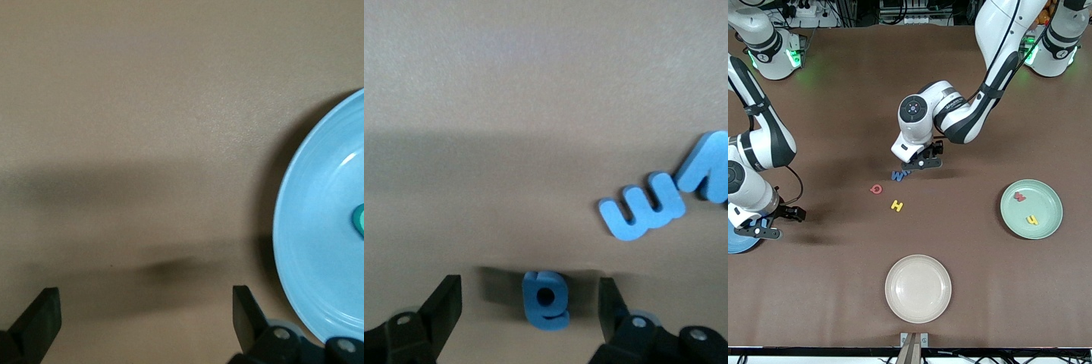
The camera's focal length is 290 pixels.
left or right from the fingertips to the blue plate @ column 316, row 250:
Right
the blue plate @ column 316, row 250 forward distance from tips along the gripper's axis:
4 cm
